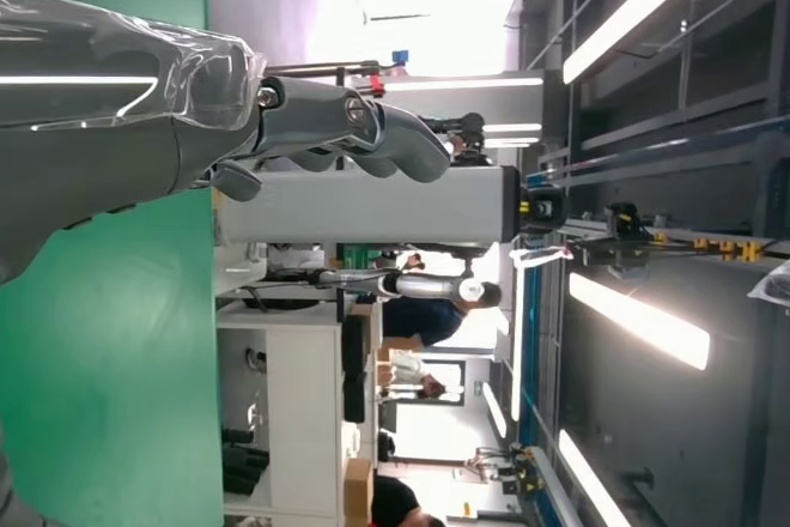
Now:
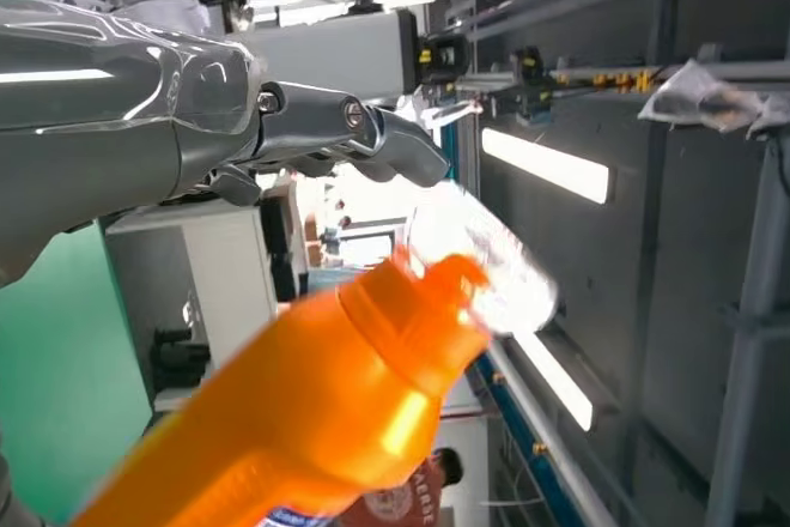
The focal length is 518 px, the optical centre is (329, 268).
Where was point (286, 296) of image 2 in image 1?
[354, 416]
